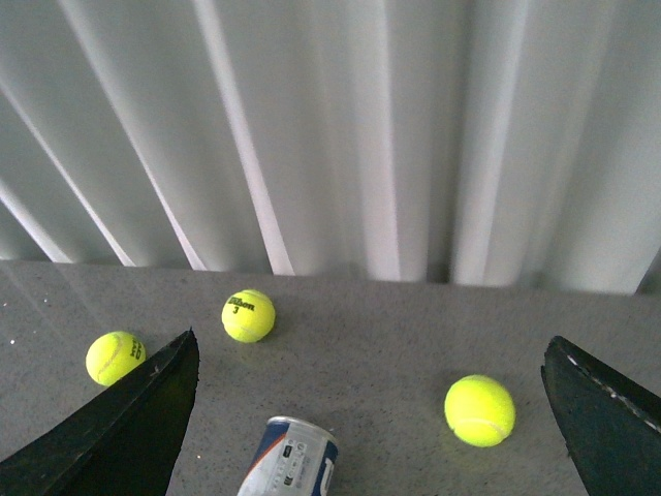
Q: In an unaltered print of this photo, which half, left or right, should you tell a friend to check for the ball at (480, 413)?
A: Right
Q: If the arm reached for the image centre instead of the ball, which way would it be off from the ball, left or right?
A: Left
